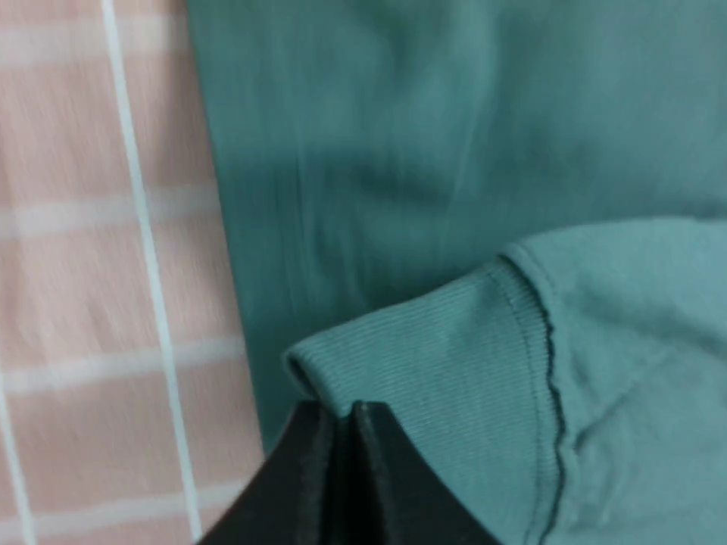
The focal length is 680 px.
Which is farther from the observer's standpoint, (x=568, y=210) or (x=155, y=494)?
(x=155, y=494)

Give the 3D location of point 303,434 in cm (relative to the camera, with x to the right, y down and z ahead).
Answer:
(-0.9, 2.4, 10.0)

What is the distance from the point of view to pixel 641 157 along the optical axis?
15.8cm

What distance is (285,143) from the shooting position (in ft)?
0.494

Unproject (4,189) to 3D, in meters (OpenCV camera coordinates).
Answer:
(-0.098, -0.023, 0.183)

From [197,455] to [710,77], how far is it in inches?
6.42

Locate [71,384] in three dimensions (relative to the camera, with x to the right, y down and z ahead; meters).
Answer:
(-0.083, 0.032, 0.190)

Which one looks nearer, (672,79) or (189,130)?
(672,79)

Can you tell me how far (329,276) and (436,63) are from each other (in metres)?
0.055

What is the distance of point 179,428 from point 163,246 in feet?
0.174

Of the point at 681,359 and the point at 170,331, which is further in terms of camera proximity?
the point at 170,331

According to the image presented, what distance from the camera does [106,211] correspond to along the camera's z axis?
186mm

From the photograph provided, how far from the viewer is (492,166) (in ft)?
0.507

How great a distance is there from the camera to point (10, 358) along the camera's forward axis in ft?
0.616

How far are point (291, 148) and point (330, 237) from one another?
0.84 inches

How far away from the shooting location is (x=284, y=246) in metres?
0.150

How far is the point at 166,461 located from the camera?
195 mm

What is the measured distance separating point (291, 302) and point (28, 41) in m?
0.103

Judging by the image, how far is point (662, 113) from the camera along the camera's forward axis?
0.157 meters

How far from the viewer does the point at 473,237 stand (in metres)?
0.155

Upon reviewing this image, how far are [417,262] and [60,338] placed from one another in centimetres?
10.5
